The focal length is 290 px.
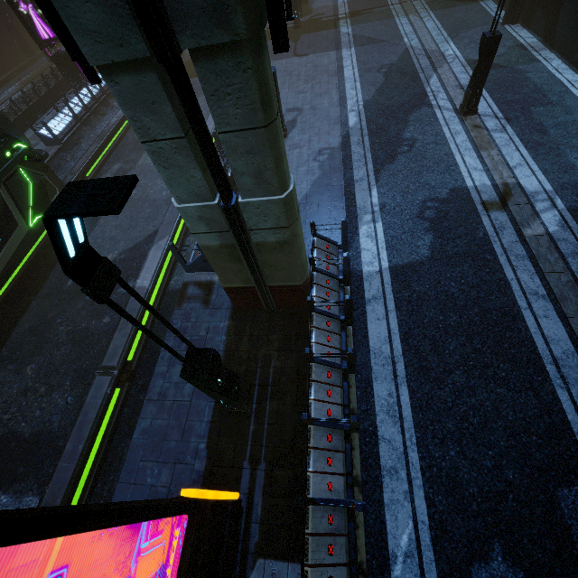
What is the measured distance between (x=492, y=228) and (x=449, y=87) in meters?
8.75

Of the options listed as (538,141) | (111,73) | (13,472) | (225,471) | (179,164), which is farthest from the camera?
(538,141)

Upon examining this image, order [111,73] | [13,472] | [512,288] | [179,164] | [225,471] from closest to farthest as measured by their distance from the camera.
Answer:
[111,73] < [179,164] < [225,471] < [512,288] < [13,472]

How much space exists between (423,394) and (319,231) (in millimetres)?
5422

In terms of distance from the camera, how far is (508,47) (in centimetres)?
1411

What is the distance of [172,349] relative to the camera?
379 centimetres

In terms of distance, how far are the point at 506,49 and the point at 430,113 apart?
22.2ft

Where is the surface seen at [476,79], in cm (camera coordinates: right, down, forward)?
(675, -753, 1041)

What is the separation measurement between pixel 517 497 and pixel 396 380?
2.62 m

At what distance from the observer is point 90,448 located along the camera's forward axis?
7.01 meters

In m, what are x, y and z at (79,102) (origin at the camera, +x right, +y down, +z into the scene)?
(-12.86, -11.42, 17.70)

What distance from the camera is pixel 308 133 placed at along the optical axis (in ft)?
41.3

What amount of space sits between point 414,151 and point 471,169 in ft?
6.96

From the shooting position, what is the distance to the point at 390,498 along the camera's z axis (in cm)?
522

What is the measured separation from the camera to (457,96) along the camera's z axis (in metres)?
12.3

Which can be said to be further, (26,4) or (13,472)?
(26,4)

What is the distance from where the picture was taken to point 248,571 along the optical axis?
4969 mm

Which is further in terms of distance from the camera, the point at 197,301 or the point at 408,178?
the point at 408,178

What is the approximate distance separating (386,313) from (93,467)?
323 inches

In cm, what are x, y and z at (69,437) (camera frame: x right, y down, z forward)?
(-542, 366, 712)

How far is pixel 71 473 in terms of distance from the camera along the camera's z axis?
21.8 ft

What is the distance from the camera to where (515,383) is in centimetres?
594

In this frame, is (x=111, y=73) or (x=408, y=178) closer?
(x=111, y=73)
